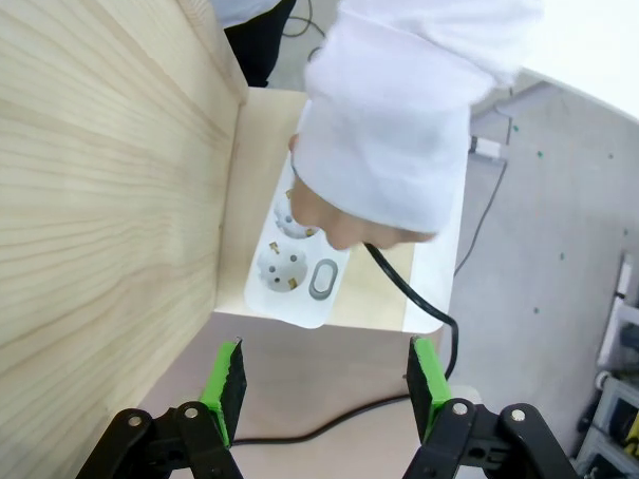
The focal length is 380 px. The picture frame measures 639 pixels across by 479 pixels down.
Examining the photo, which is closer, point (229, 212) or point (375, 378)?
point (229, 212)

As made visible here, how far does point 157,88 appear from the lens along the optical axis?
14.2 centimetres

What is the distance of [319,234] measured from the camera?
288 mm

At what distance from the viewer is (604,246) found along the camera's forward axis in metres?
1.346

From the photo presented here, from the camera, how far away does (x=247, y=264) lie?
0.326 metres

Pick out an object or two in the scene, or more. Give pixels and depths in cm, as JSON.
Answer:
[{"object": "power strip", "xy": [295, 266], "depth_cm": 28.8}]

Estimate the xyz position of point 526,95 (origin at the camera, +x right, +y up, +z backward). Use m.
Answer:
(0.440, 0.310, -0.694)

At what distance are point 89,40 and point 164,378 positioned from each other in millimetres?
378

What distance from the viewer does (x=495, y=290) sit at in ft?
4.380

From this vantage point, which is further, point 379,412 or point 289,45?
point 289,45

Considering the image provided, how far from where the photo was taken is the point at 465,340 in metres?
1.343

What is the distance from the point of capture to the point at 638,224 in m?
1.350

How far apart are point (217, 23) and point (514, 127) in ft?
4.617

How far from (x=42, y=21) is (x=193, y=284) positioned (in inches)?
8.01

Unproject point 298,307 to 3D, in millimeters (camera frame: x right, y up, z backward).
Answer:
(-16, -52, -288)

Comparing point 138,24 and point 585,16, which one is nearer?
point 138,24

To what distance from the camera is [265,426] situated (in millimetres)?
387

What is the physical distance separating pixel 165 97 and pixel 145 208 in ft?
0.162
